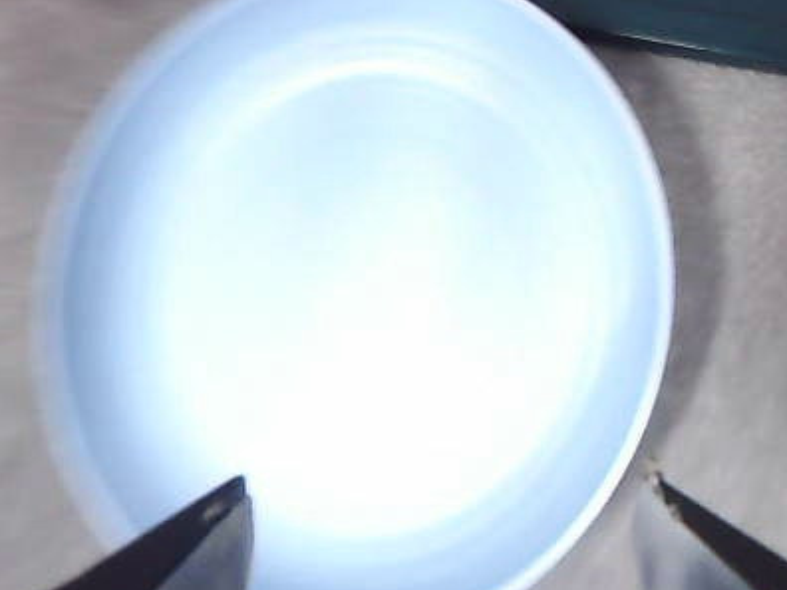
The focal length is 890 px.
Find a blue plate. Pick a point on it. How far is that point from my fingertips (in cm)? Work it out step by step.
Where the fingertips would meet: at (444, 499), depth ~ 13.4 cm
Blue plate: at (372, 249), depth ~ 28.2 cm
Ahead = object depth - fingertip depth = 28.2 - 13.4 = 14.8 cm
Right of the fingertips ~ -2.3 cm
Down from the fingertips ~ -5.0 cm
Distance = sqrt(ahead**2 + right**2 + down**2) = sqrt(14.8**2 + (-2.3)**2 + (-5.0)**2) = 15.8 cm
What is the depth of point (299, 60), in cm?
29.4
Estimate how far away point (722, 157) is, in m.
0.251
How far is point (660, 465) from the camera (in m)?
0.249
